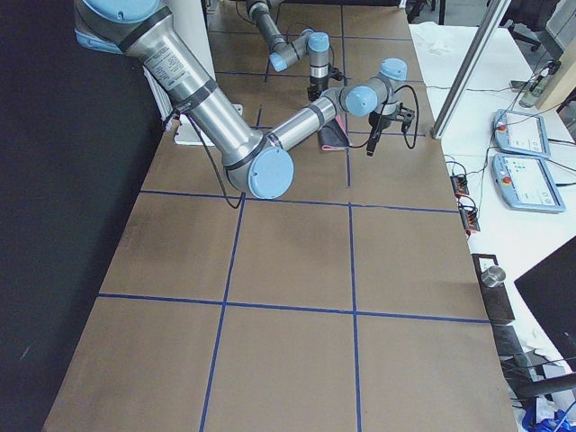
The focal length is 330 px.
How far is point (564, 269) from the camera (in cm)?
82.1
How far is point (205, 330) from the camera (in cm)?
97.9
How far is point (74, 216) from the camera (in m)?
1.03
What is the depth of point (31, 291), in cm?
88.1
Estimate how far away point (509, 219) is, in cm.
133.1
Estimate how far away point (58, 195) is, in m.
0.94
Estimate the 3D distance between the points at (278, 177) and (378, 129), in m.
0.50
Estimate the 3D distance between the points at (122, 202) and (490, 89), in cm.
194.2
